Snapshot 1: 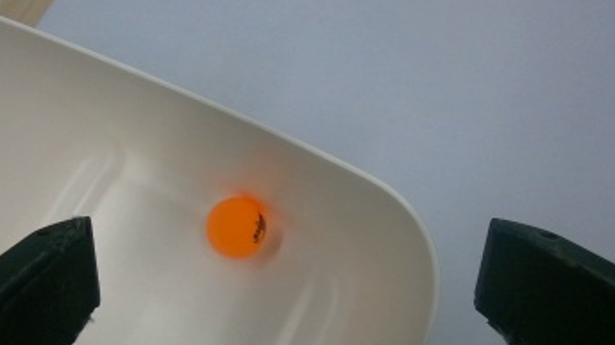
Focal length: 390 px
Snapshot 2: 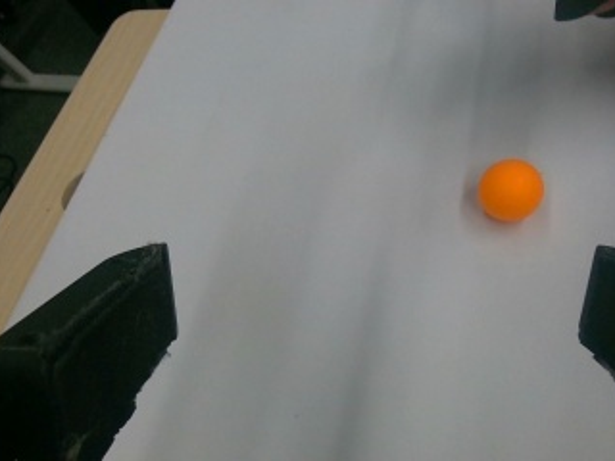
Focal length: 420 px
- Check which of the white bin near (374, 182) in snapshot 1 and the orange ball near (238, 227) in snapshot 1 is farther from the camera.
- My answer is the orange ball.
